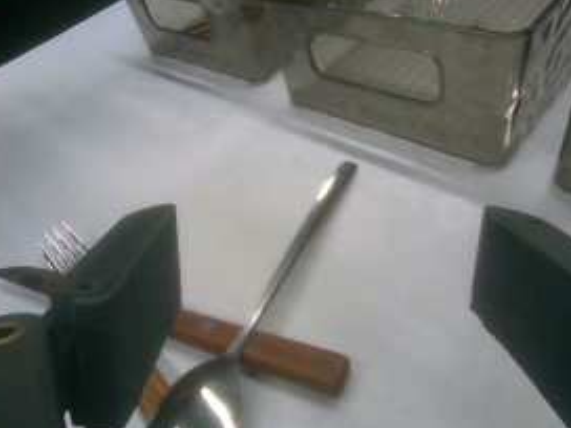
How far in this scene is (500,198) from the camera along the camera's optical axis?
0.225m

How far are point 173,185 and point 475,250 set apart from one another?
0.585 feet

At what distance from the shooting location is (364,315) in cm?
19.9

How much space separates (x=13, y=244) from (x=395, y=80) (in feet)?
0.875

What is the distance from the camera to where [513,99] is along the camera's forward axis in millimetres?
205

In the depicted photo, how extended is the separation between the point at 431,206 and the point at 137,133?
21.8 cm

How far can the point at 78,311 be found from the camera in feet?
0.213

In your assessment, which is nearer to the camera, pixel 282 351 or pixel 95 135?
pixel 282 351

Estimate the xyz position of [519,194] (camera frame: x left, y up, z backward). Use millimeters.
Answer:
(-115, 10, -224)

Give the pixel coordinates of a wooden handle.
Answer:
(265,351)

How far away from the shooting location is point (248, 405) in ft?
0.603

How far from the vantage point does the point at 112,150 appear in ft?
1.076

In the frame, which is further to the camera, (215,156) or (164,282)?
(215,156)

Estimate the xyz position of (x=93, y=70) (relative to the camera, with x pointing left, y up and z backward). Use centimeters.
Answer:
(18.0, 13.5, -42.3)

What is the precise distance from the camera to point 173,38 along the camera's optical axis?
37.5 cm

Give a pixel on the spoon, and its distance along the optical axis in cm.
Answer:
(261, 313), 20.7 cm

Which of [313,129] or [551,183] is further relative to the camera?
[313,129]

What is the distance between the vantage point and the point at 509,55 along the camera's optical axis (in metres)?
0.188

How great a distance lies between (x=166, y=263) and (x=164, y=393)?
0.368 ft
